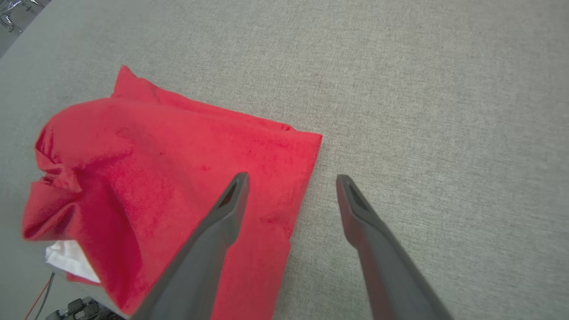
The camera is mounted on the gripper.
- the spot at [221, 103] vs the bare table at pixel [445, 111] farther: spot at [221, 103]
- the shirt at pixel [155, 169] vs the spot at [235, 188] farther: shirt at pixel [155, 169]
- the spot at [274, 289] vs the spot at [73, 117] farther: spot at [73, 117]
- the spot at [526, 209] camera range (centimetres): 13.3
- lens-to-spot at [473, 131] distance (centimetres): 15.2
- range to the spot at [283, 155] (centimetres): 15.1
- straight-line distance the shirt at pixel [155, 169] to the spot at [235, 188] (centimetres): 10.4
